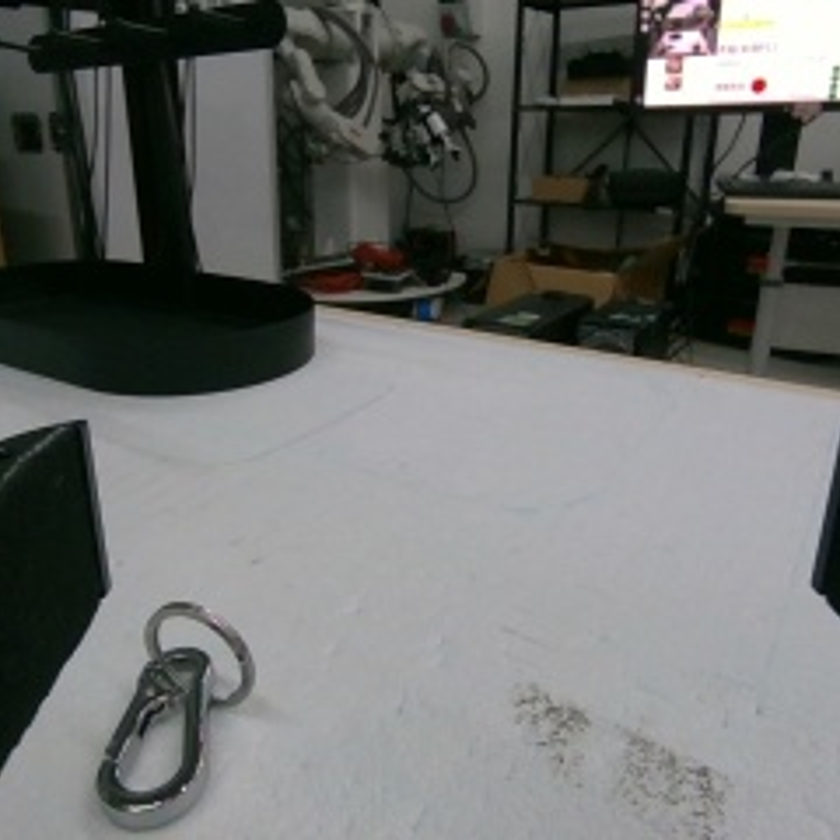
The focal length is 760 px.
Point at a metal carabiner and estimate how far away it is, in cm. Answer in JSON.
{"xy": [173, 684], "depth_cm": 18.6}
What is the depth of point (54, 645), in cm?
8.2
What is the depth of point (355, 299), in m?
2.94
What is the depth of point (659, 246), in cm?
253.1
